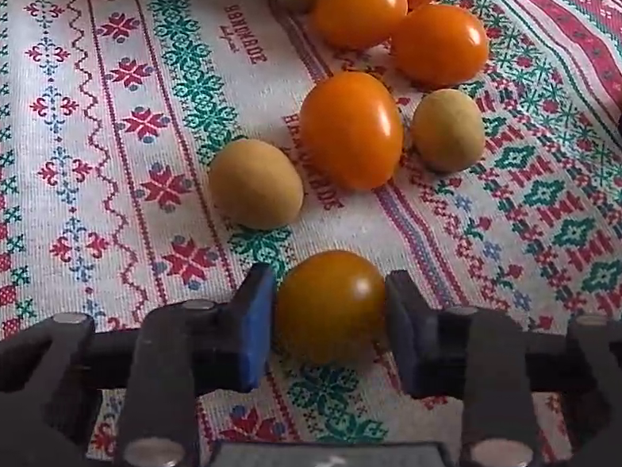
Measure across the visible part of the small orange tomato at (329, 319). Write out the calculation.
Actual size ~ 2.9 cm
Edge pixels: (328, 363), (331, 250)
Apparent size = sqrt((331 - 328)**2 + (363 - 250)**2) = 113 px
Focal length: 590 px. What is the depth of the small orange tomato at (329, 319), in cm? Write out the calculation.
Distance = focal length * actual size / apparent size = 590 * 2.9 / 113 = 15.1 cm
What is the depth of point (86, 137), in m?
0.196
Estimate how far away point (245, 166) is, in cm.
17.3
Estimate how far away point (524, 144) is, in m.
0.207
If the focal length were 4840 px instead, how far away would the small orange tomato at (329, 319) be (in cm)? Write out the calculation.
Distance = focal length * actual size / apparent size = 4840 * 2.9 / 113 = 124.2 cm
